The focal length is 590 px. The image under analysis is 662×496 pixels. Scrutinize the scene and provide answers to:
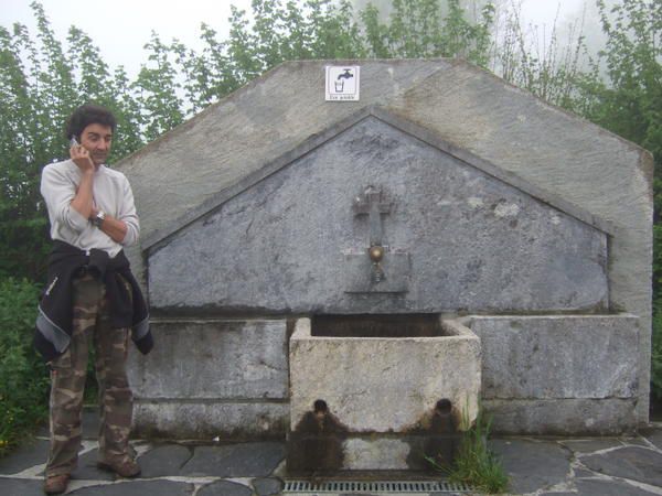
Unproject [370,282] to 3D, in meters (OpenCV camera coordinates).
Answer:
(0.24, 0.21, 3.65)

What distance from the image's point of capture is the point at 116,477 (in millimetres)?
3039

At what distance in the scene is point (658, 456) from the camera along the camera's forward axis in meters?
3.29

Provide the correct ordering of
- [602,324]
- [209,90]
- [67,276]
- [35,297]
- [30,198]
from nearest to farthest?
[67,276]
[602,324]
[35,297]
[30,198]
[209,90]

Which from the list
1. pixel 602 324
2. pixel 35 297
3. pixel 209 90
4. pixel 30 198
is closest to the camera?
pixel 602 324

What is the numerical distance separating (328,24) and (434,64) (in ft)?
9.37

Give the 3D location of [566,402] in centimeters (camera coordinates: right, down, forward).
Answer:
(141, 93, 355)

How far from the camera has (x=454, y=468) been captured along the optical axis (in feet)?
9.64

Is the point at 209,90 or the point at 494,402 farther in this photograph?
the point at 209,90

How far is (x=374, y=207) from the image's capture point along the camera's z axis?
3623 millimetres

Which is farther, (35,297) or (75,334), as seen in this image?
(35,297)

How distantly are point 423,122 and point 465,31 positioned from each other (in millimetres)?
3747

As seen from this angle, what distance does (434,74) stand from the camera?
4.22 metres

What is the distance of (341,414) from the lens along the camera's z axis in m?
2.97

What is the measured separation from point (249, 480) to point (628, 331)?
2.33 metres

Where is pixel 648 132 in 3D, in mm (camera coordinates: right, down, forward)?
(2886, -1049, 5402)

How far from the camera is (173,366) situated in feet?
11.6

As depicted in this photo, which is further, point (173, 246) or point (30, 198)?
point (30, 198)

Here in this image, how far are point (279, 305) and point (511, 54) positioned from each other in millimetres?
5720

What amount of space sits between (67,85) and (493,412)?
478 cm

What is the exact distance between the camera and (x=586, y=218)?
363 cm

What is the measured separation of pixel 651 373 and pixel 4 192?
5.36 meters

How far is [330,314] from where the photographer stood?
376cm
